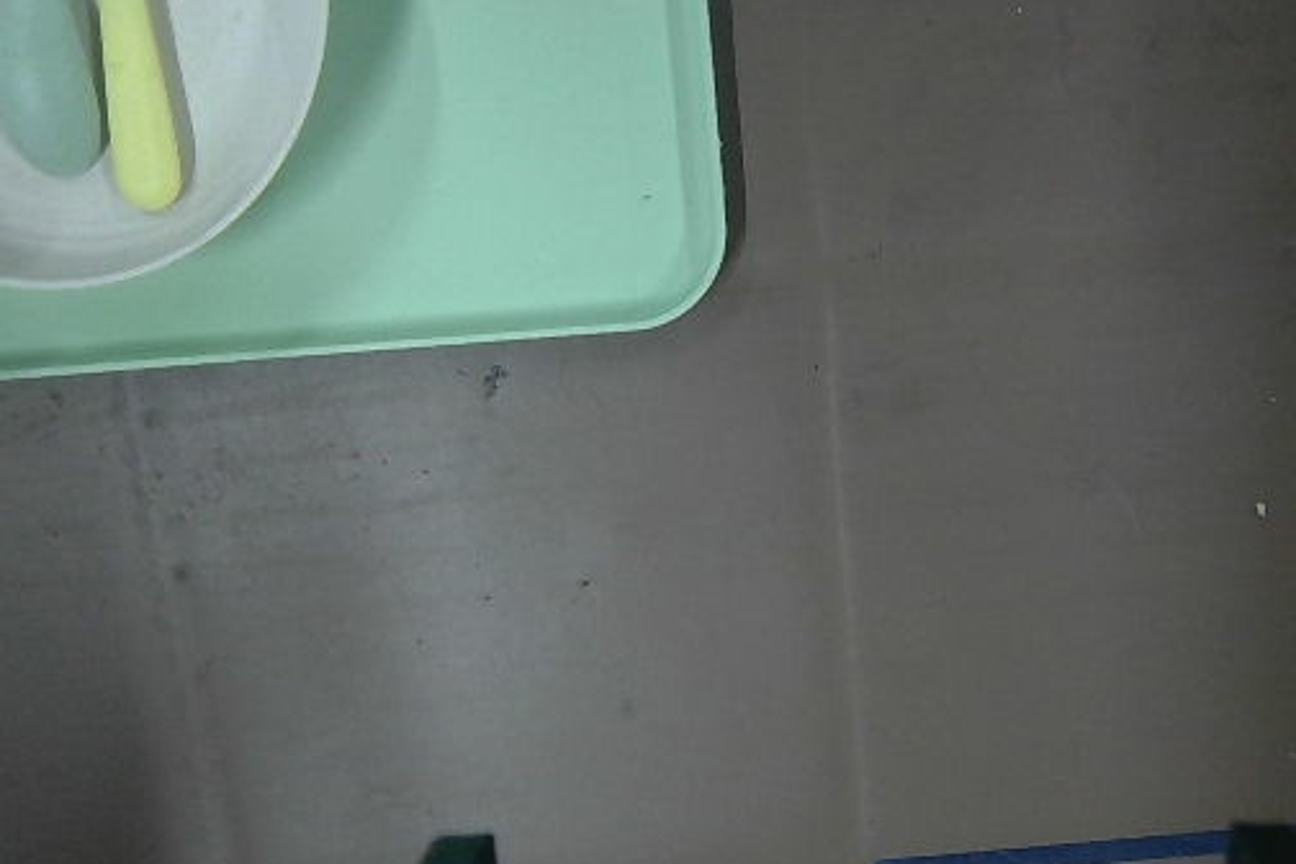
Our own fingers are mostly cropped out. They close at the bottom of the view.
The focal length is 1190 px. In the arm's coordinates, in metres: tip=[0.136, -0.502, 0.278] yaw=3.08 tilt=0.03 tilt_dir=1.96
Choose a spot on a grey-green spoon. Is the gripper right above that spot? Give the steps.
Grey-green spoon: at (45, 78)
Going straight down, the gripper lands at: (793, 484)
Error right in the picture ≈ -0.251 m
Error up in the picture ≈ 0.150 m
Picture right, in the arm's axes = (cos(yaw), sin(yaw)) = (cos(3.08), sin(3.08)) = (-0.998, 0.062)
Picture up, in the arm's axes = (-sin(yaw), cos(yaw)) = (-0.062, -0.998)
Move = error right × picture right + error up × picture up = -0.251 × (-0.998, 0.062) + 0.150 × (-0.062, -0.998) = (0.241, -0.165) m
Goal = tip + move = (0.136, -0.502) + (0.241, -0.165) = (0.377, -0.667) m
Length of the move = √(0.241² + (-0.165)²) = 0.292 m
Lined up (within 0.02 m)? 0.292 ≥ 0.02, so no
